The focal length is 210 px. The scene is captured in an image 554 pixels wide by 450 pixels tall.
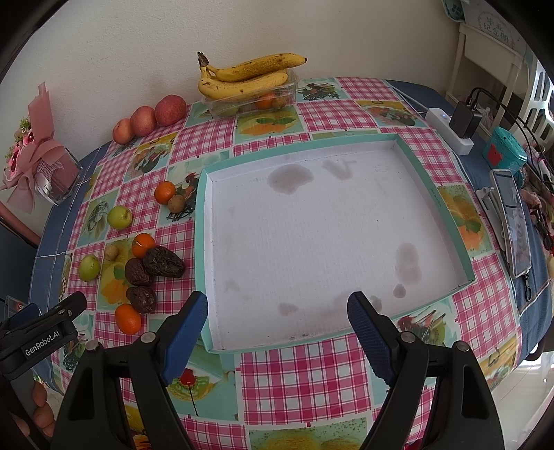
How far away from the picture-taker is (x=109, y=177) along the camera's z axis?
36.1cm

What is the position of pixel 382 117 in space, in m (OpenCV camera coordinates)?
(0.195, -0.220, 0.307)

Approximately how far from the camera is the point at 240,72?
0.314 m

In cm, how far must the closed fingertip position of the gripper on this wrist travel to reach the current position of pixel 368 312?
6.0

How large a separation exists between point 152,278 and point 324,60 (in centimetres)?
57.5

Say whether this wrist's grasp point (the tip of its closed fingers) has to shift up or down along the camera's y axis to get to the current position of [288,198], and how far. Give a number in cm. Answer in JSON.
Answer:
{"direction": "up", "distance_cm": 8.5}

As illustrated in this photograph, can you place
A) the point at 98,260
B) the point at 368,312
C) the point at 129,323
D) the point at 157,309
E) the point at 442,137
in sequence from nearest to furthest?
the point at 368,312
the point at 129,323
the point at 157,309
the point at 98,260
the point at 442,137

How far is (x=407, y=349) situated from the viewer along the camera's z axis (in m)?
0.061

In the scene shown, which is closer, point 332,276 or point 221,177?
point 332,276

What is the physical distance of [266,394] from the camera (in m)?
0.166

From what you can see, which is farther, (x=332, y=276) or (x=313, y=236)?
(x=313, y=236)

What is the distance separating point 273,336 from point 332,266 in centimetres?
9.5

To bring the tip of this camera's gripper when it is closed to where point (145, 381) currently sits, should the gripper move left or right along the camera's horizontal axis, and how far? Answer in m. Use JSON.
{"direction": "left", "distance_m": 0.044}

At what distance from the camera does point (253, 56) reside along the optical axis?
361 mm

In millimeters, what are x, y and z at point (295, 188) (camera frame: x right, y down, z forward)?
(25, -63, 266)

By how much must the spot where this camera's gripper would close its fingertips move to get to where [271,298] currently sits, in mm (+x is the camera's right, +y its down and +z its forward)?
(-5, 26, 82)

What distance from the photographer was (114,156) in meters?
0.403

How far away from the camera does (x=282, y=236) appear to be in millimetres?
239

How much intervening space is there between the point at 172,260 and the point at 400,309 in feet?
0.856

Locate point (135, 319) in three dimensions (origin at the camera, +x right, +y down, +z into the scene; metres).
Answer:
(-0.166, 0.097, 0.198)

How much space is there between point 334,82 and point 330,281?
462 mm

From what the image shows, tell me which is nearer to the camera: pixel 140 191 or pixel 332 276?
pixel 332 276

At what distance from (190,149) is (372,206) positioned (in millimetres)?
313

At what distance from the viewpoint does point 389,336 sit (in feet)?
0.228

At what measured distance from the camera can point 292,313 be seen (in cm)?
20.2

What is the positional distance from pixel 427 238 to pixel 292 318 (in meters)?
0.186

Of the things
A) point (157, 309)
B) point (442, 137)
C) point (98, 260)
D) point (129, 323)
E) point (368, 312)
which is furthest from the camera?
point (442, 137)
